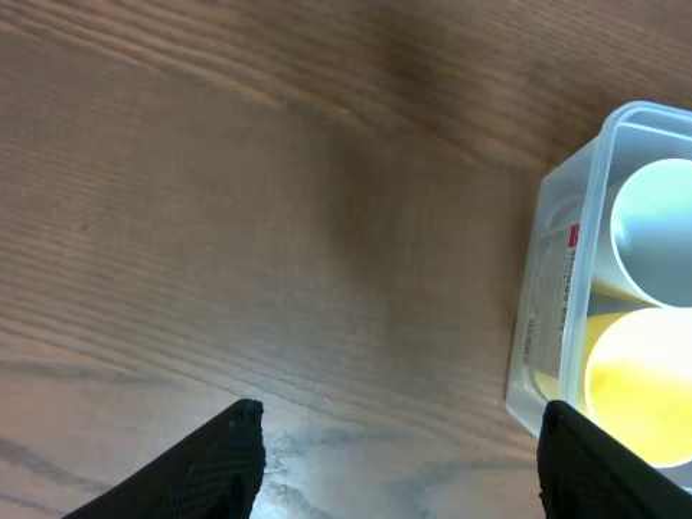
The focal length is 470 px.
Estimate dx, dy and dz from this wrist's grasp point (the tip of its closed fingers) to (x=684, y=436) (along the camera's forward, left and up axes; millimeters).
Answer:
(108, -150, -49)

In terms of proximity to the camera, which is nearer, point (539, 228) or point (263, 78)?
point (539, 228)

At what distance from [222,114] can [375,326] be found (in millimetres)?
164

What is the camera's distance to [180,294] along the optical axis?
0.964 ft

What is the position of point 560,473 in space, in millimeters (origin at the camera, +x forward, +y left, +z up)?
(80, -38, -38)

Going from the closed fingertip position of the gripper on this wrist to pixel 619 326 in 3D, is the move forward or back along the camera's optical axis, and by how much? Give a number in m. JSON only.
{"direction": "forward", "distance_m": 0.121}

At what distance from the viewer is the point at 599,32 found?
1.036 feet

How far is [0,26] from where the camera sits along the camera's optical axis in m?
0.30

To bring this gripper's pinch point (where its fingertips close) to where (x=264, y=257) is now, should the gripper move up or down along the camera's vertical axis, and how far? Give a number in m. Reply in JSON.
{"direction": "up", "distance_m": 0.035}

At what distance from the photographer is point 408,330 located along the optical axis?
0.30 metres

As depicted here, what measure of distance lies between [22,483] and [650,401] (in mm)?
349

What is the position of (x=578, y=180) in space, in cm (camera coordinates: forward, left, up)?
(22.1, -11.5, 3.9)

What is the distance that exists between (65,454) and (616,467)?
0.31m

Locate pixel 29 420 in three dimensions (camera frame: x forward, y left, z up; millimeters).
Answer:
(285, 180, -92)

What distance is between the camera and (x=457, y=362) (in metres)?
0.30

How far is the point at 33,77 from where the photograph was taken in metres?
0.30

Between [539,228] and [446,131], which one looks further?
[446,131]

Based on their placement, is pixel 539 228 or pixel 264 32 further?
pixel 264 32

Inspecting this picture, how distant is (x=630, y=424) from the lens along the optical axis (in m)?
0.22

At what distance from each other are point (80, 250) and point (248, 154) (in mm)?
114

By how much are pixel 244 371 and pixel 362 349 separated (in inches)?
2.87

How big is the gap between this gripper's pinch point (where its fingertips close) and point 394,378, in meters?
0.20

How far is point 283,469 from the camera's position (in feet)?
0.94

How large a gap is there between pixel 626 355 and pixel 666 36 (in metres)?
0.24

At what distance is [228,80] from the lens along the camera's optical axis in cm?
30.5
